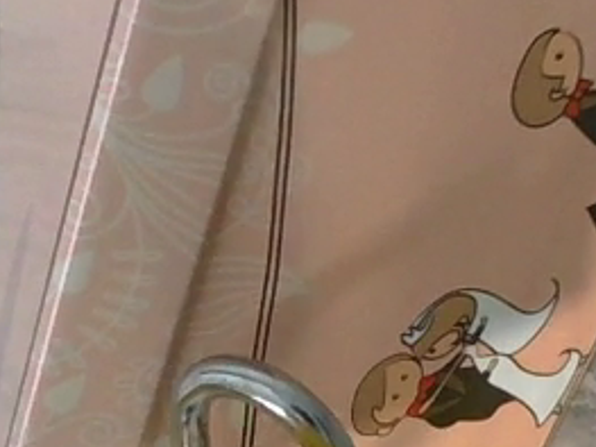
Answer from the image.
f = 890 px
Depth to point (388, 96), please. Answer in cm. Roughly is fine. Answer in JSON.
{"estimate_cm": 10}

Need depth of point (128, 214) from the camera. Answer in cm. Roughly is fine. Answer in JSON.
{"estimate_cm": 9}

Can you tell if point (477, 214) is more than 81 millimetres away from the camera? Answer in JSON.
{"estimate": true}

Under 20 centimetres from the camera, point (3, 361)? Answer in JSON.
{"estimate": true}

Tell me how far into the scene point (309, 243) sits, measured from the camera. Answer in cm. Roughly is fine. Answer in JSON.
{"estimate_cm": 10}

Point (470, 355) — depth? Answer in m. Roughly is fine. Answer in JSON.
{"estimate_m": 0.13}

